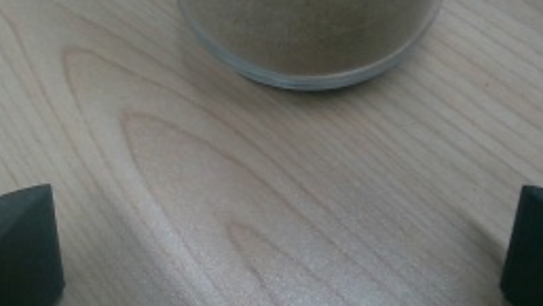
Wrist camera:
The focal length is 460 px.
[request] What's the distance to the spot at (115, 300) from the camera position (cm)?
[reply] 9.1 centimeters
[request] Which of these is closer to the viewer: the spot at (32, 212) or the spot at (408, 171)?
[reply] the spot at (32, 212)
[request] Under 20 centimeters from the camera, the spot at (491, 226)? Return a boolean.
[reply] true
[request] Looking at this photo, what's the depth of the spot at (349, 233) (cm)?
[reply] 10.1 centimeters
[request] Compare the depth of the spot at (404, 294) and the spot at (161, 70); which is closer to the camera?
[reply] the spot at (404, 294)
